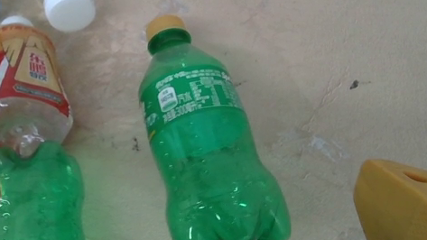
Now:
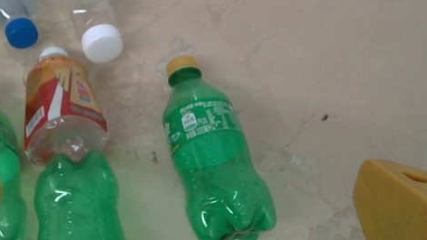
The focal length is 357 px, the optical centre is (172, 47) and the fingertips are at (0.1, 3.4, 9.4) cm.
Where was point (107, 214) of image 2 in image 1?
[62, 223]
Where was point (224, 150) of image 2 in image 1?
[215, 134]
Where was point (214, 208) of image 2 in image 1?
[201, 216]
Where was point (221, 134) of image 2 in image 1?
[210, 114]
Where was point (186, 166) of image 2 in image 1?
[165, 159]
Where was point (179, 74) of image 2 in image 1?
[160, 38]
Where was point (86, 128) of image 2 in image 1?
[37, 113]
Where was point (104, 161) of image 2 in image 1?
[61, 153]
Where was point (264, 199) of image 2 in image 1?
[271, 201]
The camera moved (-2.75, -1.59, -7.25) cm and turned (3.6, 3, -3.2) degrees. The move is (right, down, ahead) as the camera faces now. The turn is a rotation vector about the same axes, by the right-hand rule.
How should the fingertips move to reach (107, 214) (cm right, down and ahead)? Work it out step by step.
Same point in image 1: (62, 223)
Lens distortion: small
Without the rotation = (62, 223) rotated by (-3.6, -3, 3.2) degrees = (26, 248)
Shift in x = 26 − 107 = -81 px
Pixels from centre = 26 − 172 = -146 px
Depth = (focal length × move right − pixels from centre × move ahead) / shift = (357 × (-2.75) − (-146) × (-7.25)) / (-81) = (-981.75 − 1058.5) / (-81) = -2040.25 / (-81) = 25.2 cm
Right of the camera = (x − centre x) × depth / focal length = (107 − 172) × 25.2 / 357 = -4.6 cm
Down from the camera = (y − centre y) × depth / focal length = (214 − 47) × 25.2 / 357 = 11.8 cm
From the fingertips = (right, down, depth) − fingertips = (-4.6, 11.8, 25.2) − (0.1, 3.4, 9.4) = (-4.7, 8.4, 15.8) cm
Between the fingers? no
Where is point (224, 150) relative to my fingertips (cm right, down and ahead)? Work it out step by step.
Same point in image 1: (215, 134)
Lens distortion: small
Without the rotation = (215, 134) rotated by (-3.6, -3, 3.2) degrees = (191, 159)
Shift in x = 191 − 224 = -33 px
Pixels from centre = 191 − 172 = 19 px
Depth = (focal length × move right − pixels from centre × move ahead) / shift = (357 × (-2.75) − 19 × (-7.25)) / (-33) = (-981.75 − (-137.75)) / (-33) = -844 / (-33) = 25.6 cm
Right of the camera = (x − centre x) × depth / focal length = (224 − 172) × 25.6 / 357 = 3.7 cm
Down from the camera = (y − centre y) × depth / focal length = (150 − 47) × 25.6 / 357 = 7.4 cm
From the fingertips = (right, down, depth) − fingertips = (3.7, 7.4, 25.6) − (0.1, 3.4, 9.4) = (3.6, 4.0, 16.2) cm
Between the fingers? no
